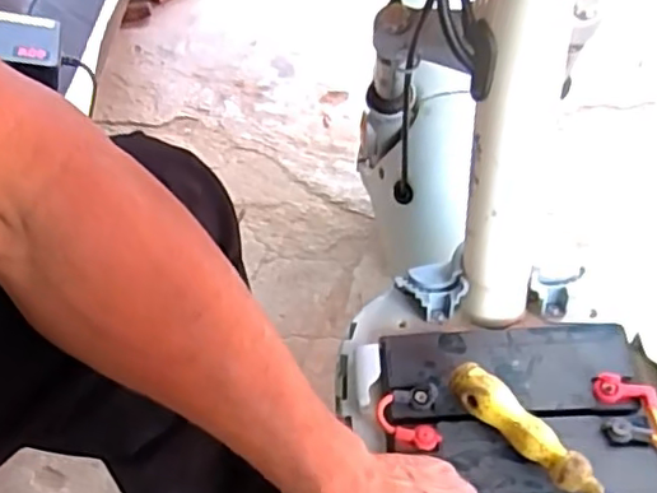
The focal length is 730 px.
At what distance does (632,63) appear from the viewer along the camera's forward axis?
1.321 meters

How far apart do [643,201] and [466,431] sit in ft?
2.400

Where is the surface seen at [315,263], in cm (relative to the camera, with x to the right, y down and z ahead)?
(-2.2, 2.4, 101.7)

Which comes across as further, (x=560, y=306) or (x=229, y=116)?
(x=229, y=116)

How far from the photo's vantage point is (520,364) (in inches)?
22.33

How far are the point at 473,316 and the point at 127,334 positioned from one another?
35.3cm

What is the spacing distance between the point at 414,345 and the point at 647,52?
984 mm

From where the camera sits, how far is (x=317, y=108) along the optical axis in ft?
3.991

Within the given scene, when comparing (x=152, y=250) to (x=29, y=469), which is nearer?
(x=152, y=250)

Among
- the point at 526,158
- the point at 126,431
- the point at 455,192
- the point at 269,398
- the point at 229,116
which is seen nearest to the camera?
the point at 269,398

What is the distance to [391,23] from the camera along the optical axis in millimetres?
585

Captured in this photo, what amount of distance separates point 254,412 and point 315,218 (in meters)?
0.725

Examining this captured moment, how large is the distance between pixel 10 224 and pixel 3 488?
0.580 meters

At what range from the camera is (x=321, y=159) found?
1.143 metres

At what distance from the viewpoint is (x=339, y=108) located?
4.004ft

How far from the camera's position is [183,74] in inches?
49.79

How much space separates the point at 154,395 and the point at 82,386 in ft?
0.197

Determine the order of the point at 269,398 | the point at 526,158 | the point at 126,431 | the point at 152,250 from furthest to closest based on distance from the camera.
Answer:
the point at 526,158, the point at 126,431, the point at 269,398, the point at 152,250

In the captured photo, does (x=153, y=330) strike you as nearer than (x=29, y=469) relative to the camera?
Yes

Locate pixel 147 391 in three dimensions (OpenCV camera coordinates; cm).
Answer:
(-9.1, 7.3, 35.2)

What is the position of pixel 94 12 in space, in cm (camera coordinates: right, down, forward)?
(-27.9, -27.8, 85.5)

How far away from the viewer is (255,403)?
349 mm

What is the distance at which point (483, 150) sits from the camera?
516 mm
